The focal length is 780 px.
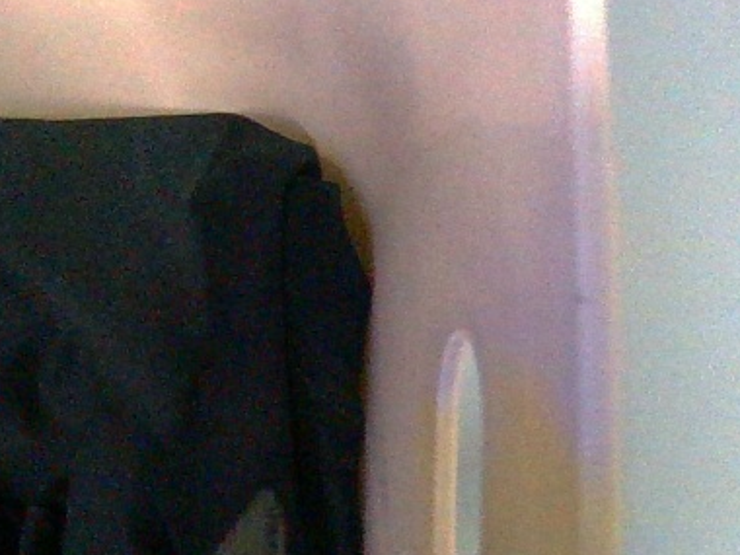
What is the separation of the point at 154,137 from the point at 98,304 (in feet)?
0.150

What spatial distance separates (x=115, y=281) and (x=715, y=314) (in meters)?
0.241

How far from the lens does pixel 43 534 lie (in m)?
0.199

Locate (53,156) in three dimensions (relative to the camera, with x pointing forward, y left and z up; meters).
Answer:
(0.206, 0.086, 0.033)

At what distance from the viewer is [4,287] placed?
0.208 meters

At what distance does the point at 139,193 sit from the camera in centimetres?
19.7

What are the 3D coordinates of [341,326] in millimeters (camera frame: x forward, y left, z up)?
(190, 7, -12)

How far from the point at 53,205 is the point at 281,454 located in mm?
90

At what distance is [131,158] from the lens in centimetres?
20.1

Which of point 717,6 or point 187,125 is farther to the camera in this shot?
point 717,6

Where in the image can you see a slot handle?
(456, 540)

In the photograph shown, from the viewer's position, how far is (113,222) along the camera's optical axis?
19.7 cm

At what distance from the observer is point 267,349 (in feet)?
0.625

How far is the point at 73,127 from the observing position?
208mm

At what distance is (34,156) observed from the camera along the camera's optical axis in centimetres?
20.6

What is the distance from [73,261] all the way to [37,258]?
1.1 cm
